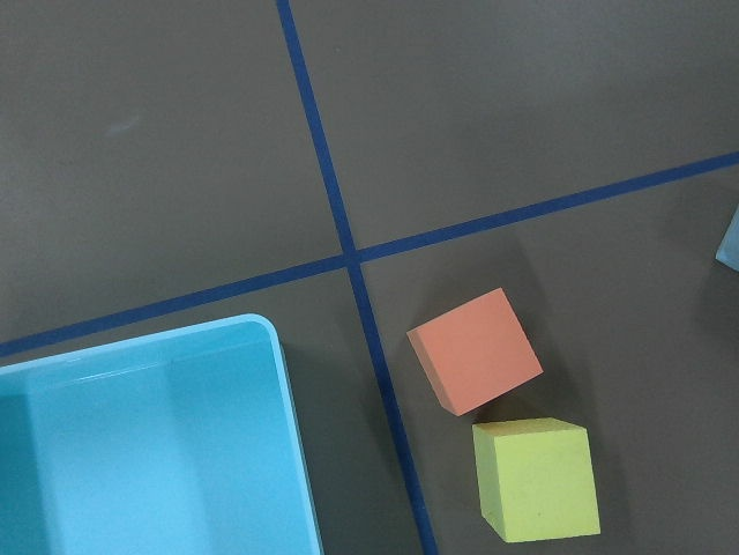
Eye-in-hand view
Query: How much more distant from the viewpoint is point (348,300) than the orange cube located at (476,352)?
Result: 2.3 in more distance.
Query: nearer the camera? point (336,17) or the yellow cube located at (536,479)
Result: Closer: the yellow cube located at (536,479)
Query: At what distance from the camera does point (365,117) appear?
Result: About 16.5 in from the camera.
Query: Now determine: point (652,59) or point (118,485), which is farther from the camera?
Result: Point (652,59) is deeper.
Query: Is point (104,117) more than 7.5 in from where the picture was taken?
Result: Yes.
Query: If I drew a straight line from the yellow cube located at (536,479) to the orange cube located at (476,352), how long would it be?
Result: About 3.4 in apart.
